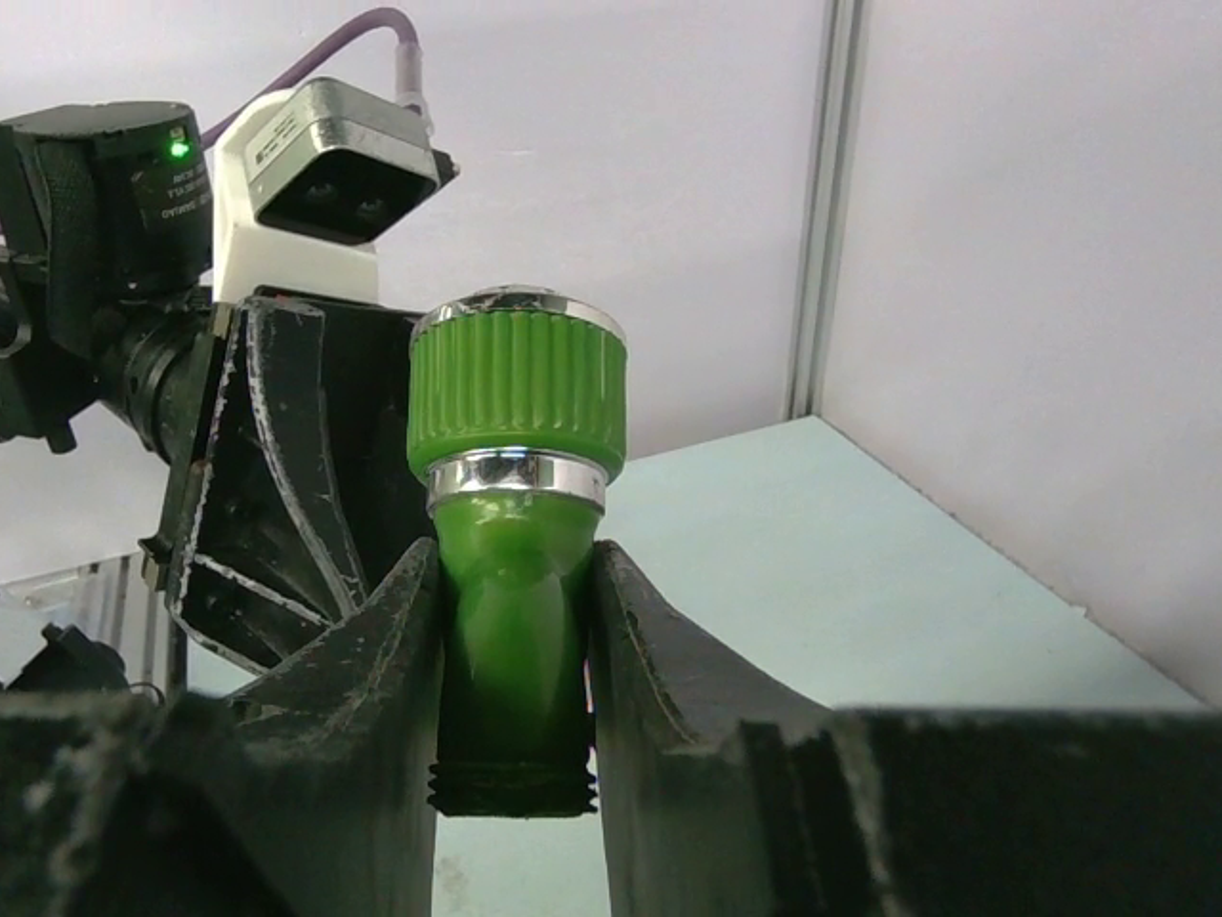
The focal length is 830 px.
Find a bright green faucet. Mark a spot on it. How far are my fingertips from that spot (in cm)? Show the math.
Where the fingertips would meet: pixel (516, 559), depth ≈ 14.9 cm
Bright green faucet: pixel (516, 425), depth ≈ 12.2 cm
Ahead = object depth - fingertip depth = 12.2 - 14.9 = -2.7 cm
Right of the fingertips ≈ 0.0 cm
Down from the fingertips ≈ -2.3 cm
Total distance = √(ahead² + right² + down²) = √((-2.7)² + 0.0² + (-2.3)²) = 3.5 cm
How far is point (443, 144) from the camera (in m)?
0.72
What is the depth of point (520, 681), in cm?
11.5
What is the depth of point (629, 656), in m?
0.09
